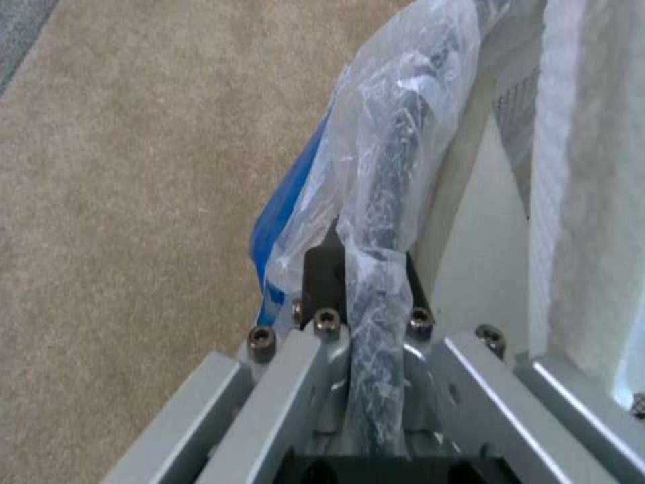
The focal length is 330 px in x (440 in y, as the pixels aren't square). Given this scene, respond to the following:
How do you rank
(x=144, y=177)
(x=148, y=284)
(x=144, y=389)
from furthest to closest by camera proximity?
(x=144, y=177), (x=148, y=284), (x=144, y=389)

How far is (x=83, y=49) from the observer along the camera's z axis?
445 mm

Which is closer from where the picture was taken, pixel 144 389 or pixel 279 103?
pixel 144 389

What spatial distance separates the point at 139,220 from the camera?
1.217ft

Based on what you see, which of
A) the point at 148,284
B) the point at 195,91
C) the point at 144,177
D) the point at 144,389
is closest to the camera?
the point at 144,389

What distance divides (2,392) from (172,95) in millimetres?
301

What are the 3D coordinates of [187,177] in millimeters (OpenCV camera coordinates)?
(-166, -61, 398)

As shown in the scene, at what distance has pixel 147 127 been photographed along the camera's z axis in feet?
1.362

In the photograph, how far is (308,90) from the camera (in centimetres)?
47.1

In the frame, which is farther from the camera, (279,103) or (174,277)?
(279,103)

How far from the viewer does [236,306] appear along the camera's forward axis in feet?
1.155

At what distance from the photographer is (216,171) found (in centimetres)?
40.6

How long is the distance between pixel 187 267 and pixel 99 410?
128 millimetres

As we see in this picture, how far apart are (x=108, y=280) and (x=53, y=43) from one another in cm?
29.0

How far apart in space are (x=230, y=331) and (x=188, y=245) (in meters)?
0.092

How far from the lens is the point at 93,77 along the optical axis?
1.411 ft

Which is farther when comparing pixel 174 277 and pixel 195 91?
pixel 195 91

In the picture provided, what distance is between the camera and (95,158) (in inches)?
15.36

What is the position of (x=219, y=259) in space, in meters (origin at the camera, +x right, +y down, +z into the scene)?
(-0.118, 0.012, 0.367)

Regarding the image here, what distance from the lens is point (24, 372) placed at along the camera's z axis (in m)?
0.306

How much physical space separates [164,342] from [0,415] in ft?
0.463

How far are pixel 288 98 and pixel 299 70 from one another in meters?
0.047

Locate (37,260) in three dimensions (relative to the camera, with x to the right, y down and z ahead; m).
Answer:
(-0.303, 0.012, 0.342)
